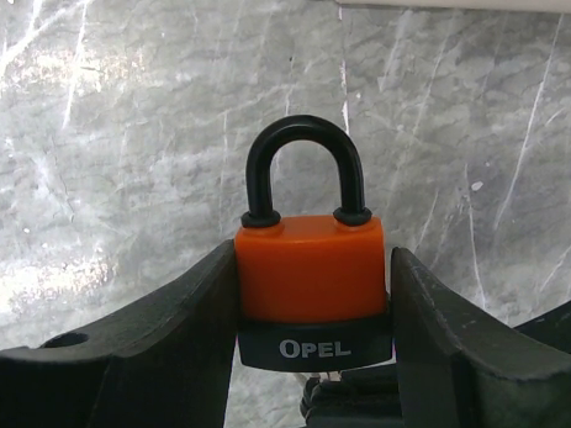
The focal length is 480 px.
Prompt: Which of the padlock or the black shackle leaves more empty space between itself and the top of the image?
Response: the padlock

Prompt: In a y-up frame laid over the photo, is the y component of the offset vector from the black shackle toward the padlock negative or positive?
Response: negative

